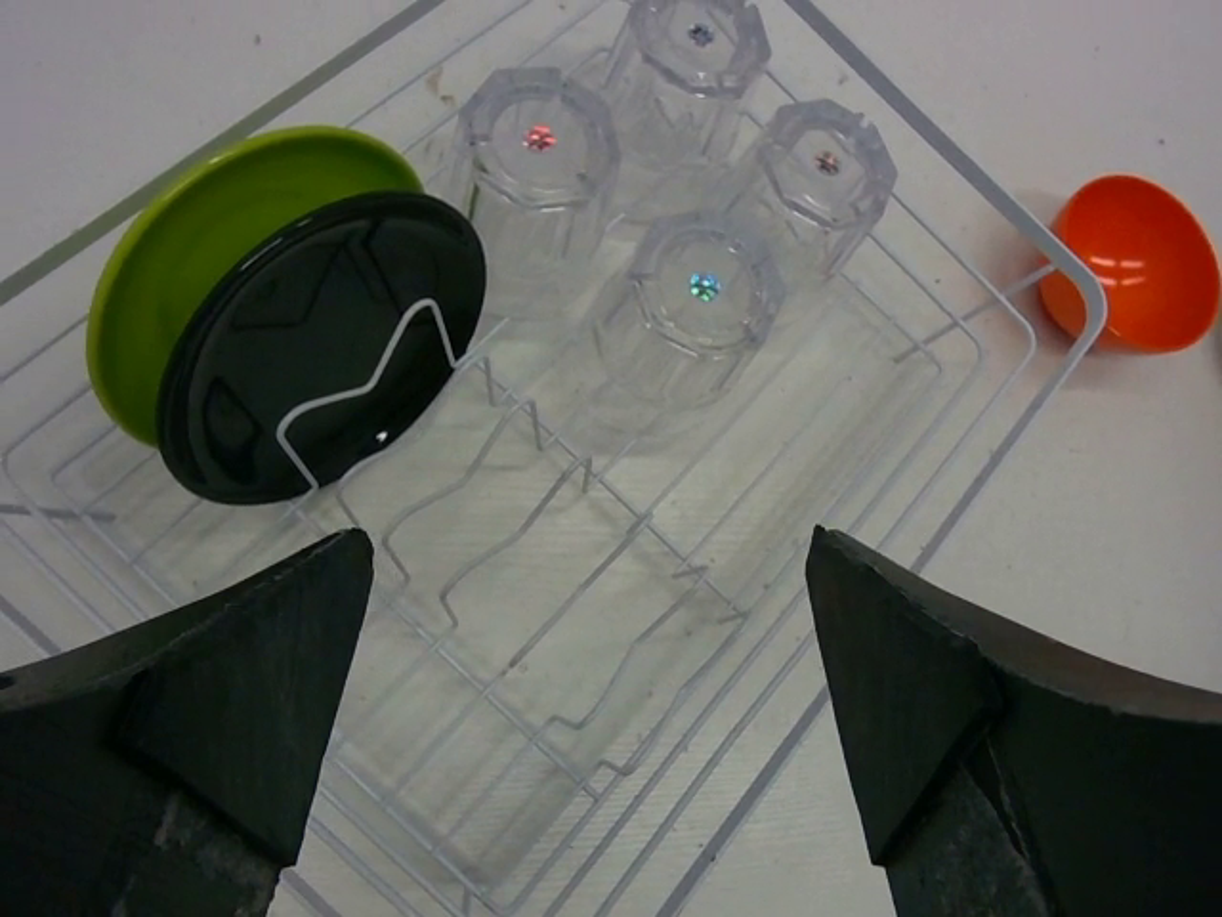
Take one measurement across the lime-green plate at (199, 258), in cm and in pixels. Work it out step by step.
Physical span: about 12.4 cm
Opposite edges: (91, 383), (354, 130)
Span in the image = sqrt((354 - 91)^2 + (383 - 130)^2) = 365 px
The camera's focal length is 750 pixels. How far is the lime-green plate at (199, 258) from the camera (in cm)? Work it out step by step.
Distance = focal length * physical span / span in the image = 750 * 12.4 / 365 = 25.5 cm
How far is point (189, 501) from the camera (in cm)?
34.3
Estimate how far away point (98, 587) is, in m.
0.33
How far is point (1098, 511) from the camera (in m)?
0.46
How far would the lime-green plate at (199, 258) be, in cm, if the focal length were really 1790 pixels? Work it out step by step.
Distance = focal length * physical span / span in the image = 1790 * 12.4 / 365 = 60.8 cm
